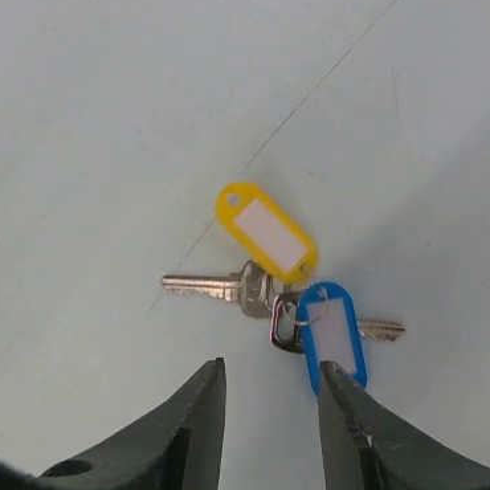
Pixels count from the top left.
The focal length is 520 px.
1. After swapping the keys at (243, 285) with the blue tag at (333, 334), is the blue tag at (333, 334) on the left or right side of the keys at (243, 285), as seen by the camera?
Left
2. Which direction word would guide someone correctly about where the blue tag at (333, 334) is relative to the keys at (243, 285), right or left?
Right
